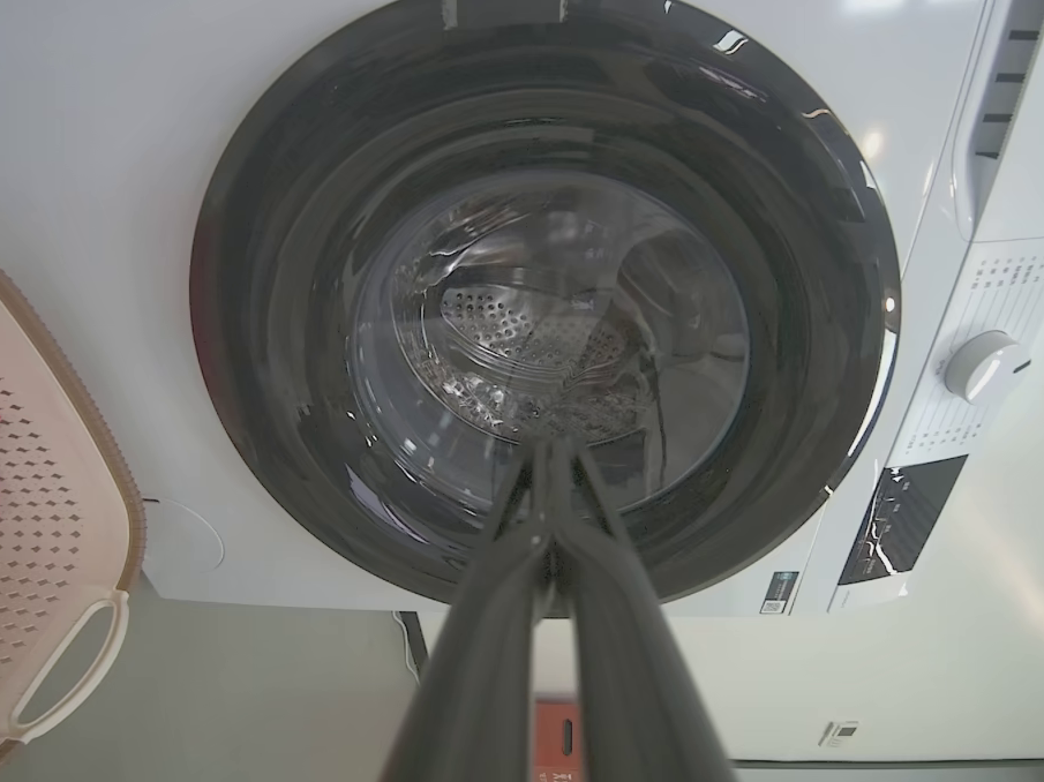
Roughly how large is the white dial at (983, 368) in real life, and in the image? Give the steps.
True size: about 5.7 cm
Edges: (962, 398), (1008, 336)
Size in pixels = sqrt((1008 - 962)^2 + (398 - 336)^2) = 77 px
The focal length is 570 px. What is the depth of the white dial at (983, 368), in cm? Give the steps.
Distance = focal length * true size / size in pixels = 570 * 5.7 / 77 = 42.2 cm
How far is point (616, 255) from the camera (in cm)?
41.6
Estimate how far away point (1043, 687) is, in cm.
83.1
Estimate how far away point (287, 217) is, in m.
0.37
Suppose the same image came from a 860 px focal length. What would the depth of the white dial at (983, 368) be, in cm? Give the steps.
Distance = focal length * true size / size in pixels = 860 * 5.7 / 77 = 63.7 cm
